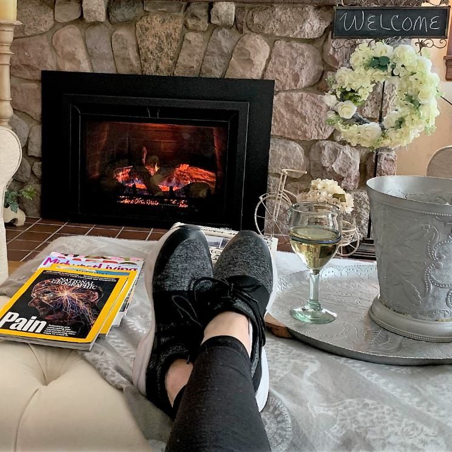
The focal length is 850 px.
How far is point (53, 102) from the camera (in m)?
3.285
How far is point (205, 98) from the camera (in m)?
3.184
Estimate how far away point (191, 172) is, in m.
3.413
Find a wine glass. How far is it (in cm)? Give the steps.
Pixel: (314, 252)
Edge pixels: (313, 322), (314, 202)
Span in the image = √((314 - 313)² + (322 - 202)²) = 120 px
Real span ≈ 21.4 cm
Distance from the camera = focal length · real span / span in the image = 850 · 21.4 / 120 = 151.6 cm
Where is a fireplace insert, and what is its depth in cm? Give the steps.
Pixel: (155, 149)
Edge pixels: (43, 147), (267, 151)
Span in the image = √((267 - 43)² + (151 - 147)²) = 224 px
Real span ≈ 88.0 cm
Distance from the camera = focal length · real span / span in the image = 850 · 88.0 / 224 = 333.9 cm
